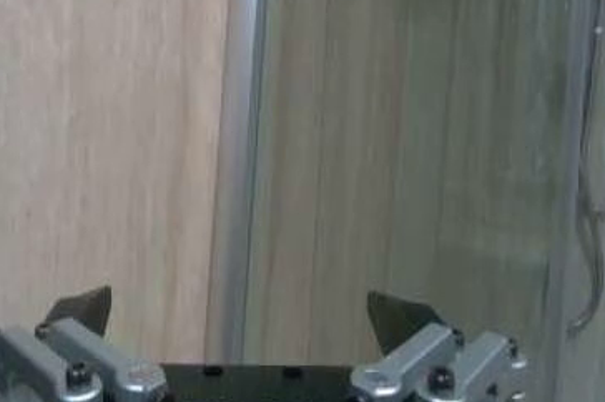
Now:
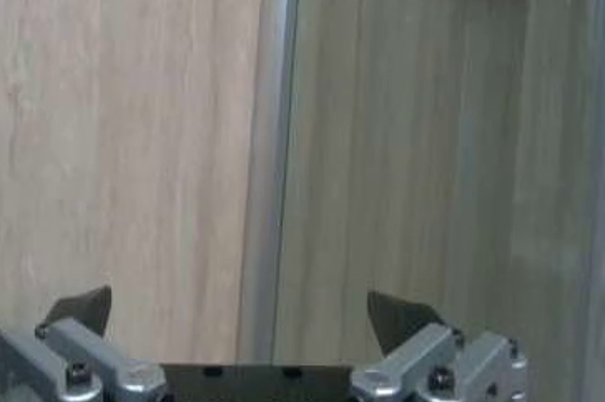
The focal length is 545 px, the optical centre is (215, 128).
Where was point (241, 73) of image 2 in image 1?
[211, 68]
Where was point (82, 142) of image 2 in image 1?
[51, 143]
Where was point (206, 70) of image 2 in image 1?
[177, 64]
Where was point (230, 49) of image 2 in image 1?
[200, 42]
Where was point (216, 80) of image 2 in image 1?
[187, 75]
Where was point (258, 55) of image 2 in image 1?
[226, 49]
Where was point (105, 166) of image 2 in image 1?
[75, 169]
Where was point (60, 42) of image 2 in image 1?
[28, 32]
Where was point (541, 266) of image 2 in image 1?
[514, 261]
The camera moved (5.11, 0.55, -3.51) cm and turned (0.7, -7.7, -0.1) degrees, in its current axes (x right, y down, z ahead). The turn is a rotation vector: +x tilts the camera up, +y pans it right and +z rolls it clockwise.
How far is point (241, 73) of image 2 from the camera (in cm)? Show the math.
Same point in image 1: (211, 68)
Lens distortion: small, but non-square pixels can throw off triangulation
Depth ≈ 70.6 cm
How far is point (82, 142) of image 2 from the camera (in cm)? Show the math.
Same point in image 1: (51, 143)
Lens distortion: small
With the camera's turn undone = (51, 143) rotated by (-0.7, 7.7, 0.1) degrees = (128, 149)
Disparity in x = 128 - 82 = 46 px
Pixels from centre = 128 - 215 = -87 px
Depth = (focal length * move right - pixels from centre * move ahead) / disparity = (545 * 5.11 - (-87) * (-3.51)) / 46 = (2784.95 - 305.37) / 46 = 2479.58 / 46 = 53.9 cm
